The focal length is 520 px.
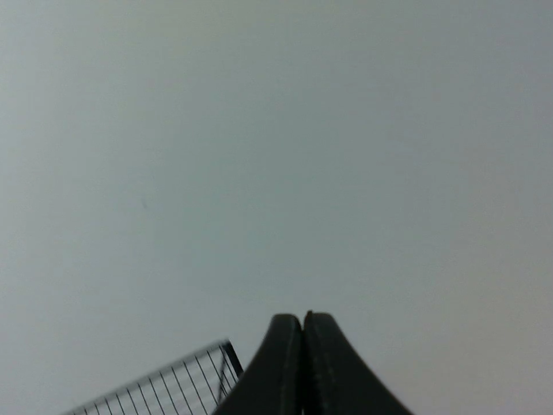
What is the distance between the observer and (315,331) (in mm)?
103

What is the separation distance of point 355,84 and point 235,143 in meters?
0.141

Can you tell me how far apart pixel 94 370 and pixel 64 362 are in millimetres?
37

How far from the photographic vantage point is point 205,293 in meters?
0.595

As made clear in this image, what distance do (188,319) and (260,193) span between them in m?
0.170

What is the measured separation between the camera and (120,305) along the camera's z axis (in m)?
0.609

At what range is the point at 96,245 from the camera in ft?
1.977

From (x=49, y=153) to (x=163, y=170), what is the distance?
128mm

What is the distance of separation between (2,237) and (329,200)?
379 millimetres

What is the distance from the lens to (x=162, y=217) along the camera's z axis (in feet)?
1.935

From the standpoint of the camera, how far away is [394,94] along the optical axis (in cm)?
54.0

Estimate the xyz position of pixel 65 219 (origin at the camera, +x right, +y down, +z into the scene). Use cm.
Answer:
(-24.0, 1.4, 60.1)

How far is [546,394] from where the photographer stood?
21.81 inches

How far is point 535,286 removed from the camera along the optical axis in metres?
0.542

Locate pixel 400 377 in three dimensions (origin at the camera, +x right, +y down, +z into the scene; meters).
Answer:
(0.137, 0.189, 0.574)

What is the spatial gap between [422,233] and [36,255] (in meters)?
0.438

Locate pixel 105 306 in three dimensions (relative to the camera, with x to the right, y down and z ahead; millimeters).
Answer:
(-199, 116, 611)

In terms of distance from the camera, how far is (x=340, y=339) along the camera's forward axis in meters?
0.100
